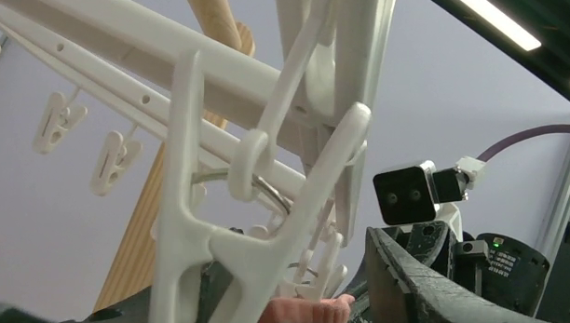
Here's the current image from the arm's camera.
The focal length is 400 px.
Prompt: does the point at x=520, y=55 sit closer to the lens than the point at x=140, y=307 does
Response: Nope

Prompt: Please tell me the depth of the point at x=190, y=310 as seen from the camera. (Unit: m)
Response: Around 0.074 metres

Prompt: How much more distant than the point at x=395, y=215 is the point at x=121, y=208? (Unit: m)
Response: Around 0.307 metres

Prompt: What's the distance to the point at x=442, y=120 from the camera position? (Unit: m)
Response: Around 0.736 metres

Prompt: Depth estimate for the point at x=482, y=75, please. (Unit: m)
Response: Around 0.760 metres

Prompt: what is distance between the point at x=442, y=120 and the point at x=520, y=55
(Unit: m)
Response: Around 1.938 metres

